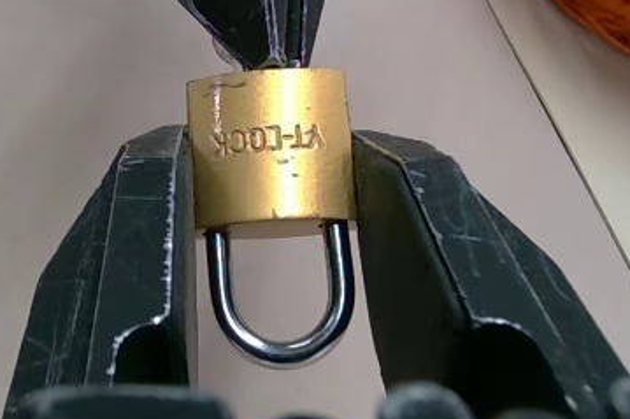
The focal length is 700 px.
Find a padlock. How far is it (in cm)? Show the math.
Position in the image: (269, 130)
Edge pixels: (265, 70), (286, 365)
Apparent size = √((286 - 265)² + (365 - 70)²) = 296 px
Physical size ≈ 4.2 cm
Distance from the camera = focal length × physical size / apparent size = 700 × 4.2 / 296 = 9.9 cm
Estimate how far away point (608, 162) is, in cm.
32.8
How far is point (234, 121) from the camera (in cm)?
10.3
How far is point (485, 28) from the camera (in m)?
0.357
